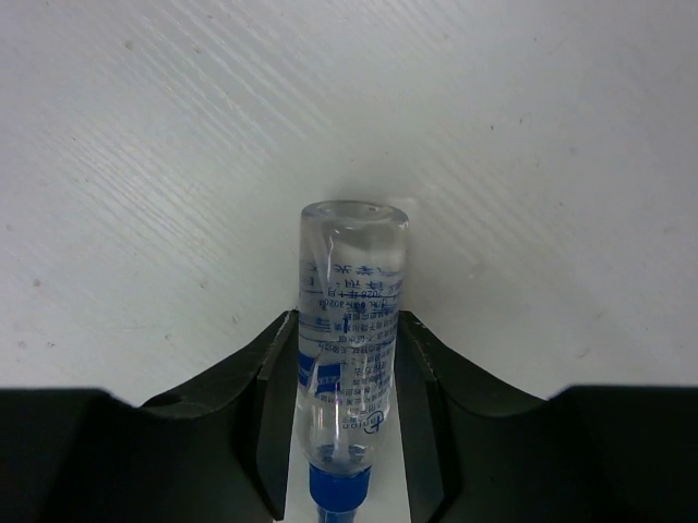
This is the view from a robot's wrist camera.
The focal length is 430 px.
what depth is the point at (81,232) at
(Unit: cm) Answer in JSON. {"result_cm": 14.2}
what is distance between the point at (616,117) and the point at (440,302)
(Unit: cm) Answer in JSON. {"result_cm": 7.7}
What distance is the point at (616,117) from the camera at in cm? Answer in JSON. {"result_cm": 12.6}
The point at (440,302) or the point at (515,85), farther from camera? Answer in JSON. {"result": "point at (440,302)"}
Estimate the distance that separates the point at (263,89) and the point at (279,122). (Unit: cm) Answer in JSON. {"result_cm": 1.0}
